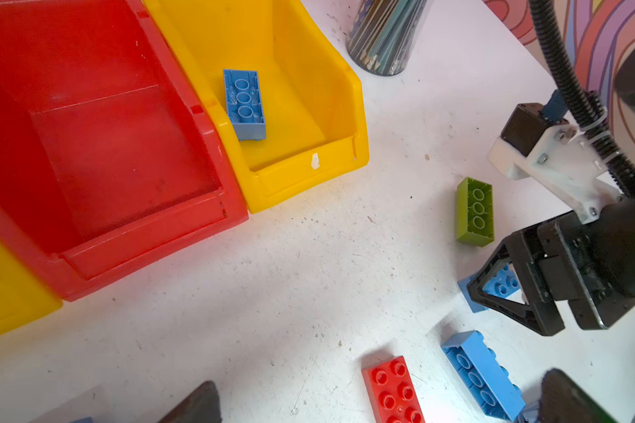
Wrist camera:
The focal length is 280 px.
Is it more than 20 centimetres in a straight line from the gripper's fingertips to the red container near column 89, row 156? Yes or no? Yes
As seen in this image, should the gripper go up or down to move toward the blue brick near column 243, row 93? Up
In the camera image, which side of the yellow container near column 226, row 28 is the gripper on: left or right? Right
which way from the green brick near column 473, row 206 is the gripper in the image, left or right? Left
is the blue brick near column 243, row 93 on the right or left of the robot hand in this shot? Left
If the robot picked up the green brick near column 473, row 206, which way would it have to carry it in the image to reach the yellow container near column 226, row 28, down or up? Up
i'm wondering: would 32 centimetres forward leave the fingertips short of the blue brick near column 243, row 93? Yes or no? No
